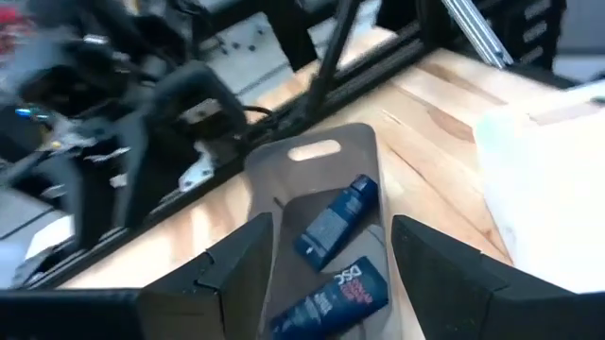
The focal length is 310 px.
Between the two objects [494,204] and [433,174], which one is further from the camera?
[433,174]

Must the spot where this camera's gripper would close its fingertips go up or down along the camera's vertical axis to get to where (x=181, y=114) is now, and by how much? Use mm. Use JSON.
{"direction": "up", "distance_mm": 61}

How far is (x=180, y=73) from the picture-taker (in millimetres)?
206

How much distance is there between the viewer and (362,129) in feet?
0.944

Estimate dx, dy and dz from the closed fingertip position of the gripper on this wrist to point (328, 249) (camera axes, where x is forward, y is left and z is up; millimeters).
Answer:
(185, -12, -55)

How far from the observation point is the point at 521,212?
25.9 centimetres

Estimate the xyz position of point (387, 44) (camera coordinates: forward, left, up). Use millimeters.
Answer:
(493, -132, 207)

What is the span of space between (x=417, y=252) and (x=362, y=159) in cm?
22.9

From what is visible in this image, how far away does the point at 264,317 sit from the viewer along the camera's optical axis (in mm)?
279

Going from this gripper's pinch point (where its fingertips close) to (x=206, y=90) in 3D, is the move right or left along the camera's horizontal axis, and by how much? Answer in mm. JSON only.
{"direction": "left", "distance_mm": 79}

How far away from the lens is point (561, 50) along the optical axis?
543 millimetres

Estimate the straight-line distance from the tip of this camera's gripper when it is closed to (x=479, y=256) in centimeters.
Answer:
4.9

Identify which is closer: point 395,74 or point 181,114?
point 181,114

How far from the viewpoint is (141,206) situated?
192 mm

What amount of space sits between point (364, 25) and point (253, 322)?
0.619 meters

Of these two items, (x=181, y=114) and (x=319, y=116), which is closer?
(x=181, y=114)

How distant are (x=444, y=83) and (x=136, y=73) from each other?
36.5 centimetres

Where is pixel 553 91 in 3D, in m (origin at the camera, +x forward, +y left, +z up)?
(0.332, -0.272, 0.090)

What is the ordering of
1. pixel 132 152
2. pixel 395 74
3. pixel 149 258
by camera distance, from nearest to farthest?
1. pixel 132 152
2. pixel 149 258
3. pixel 395 74

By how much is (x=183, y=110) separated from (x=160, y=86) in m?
0.022

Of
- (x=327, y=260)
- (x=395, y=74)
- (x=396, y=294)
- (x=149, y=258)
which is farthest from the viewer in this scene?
(x=395, y=74)

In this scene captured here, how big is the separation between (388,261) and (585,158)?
195 mm

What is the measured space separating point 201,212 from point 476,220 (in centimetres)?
33.5

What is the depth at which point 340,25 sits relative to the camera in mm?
392

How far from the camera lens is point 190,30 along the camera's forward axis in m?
0.497

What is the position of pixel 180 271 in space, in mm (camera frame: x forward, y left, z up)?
(66, 27, -21)

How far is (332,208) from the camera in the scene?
0.314m
